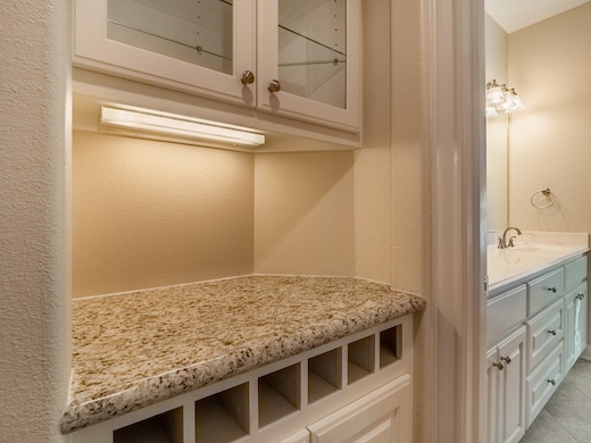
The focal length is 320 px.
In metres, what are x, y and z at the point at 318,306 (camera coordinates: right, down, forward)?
(0.06, 0.20, 0.76)

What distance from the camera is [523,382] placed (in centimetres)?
123

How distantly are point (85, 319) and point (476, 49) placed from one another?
1154 millimetres

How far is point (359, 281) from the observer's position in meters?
1.01

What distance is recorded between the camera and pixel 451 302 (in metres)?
0.81

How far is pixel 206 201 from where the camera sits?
3.47 feet

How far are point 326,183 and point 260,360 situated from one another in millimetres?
666

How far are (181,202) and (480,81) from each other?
3.04 feet

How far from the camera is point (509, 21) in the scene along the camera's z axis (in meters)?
2.28

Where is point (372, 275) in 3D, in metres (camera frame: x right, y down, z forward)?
(0.25, 0.17, 1.00)

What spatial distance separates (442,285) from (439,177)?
289mm

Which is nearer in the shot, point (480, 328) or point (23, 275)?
point (23, 275)

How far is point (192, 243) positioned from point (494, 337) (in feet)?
3.49

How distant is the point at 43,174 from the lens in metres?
0.38

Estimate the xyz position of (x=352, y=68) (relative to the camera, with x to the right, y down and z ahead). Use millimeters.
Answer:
(180, -471, 954)

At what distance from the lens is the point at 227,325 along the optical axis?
653 mm

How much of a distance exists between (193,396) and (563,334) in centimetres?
201

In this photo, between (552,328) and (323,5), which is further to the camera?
(552,328)

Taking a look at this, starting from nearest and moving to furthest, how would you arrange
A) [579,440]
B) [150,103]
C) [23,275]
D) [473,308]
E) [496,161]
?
[23,275] → [150,103] → [473,308] → [579,440] → [496,161]

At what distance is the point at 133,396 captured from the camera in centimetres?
43

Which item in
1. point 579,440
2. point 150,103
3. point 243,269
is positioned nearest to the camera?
point 150,103

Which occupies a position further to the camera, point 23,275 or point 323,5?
point 323,5

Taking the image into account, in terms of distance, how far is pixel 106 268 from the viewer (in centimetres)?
91
